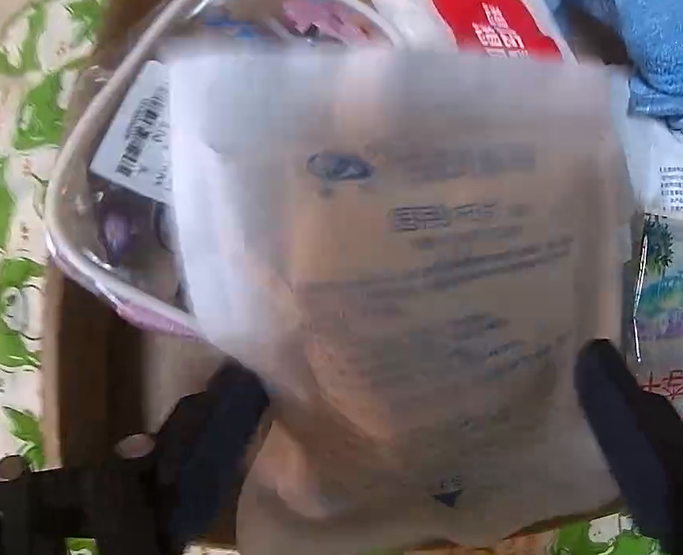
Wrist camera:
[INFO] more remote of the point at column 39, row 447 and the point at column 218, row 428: point at column 39, row 447
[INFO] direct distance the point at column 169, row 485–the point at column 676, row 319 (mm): 168
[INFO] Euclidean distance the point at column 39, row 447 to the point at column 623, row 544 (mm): 206
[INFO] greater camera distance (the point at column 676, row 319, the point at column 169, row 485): point at column 676, row 319
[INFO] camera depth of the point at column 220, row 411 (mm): 86
